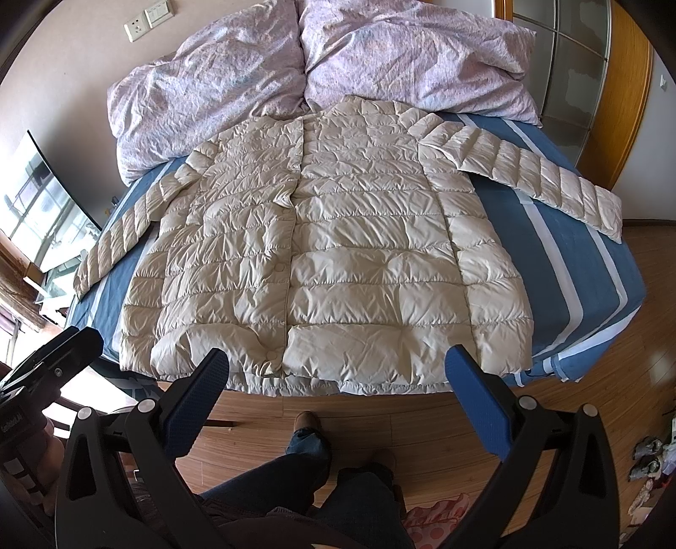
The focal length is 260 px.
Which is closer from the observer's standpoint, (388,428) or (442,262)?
(442,262)

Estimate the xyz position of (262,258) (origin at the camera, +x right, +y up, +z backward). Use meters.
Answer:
(-0.081, 0.018, -0.278)

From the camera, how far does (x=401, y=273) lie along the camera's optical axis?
0.816 ft

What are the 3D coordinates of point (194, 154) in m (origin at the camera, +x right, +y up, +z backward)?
(-0.319, 0.270, -0.479)

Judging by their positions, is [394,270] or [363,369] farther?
[394,270]

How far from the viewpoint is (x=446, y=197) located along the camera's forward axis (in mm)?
293

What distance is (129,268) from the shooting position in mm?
386

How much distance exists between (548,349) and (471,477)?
706mm

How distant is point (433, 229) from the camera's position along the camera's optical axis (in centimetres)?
27.2

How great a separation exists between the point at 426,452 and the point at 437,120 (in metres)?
0.913

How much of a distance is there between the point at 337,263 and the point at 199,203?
0.896 feet

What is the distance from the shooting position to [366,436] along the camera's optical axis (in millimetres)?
747

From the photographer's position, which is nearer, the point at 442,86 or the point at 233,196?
the point at 233,196

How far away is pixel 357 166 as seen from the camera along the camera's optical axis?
13.86 inches

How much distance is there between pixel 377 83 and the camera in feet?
1.486

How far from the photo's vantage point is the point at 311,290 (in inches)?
9.77

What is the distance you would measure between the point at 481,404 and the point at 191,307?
28.5 centimetres

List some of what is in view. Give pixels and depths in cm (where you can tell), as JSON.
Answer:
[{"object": "wooden floor", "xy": [423, 422], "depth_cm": 73.3}, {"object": "window", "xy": [38, 211]}]
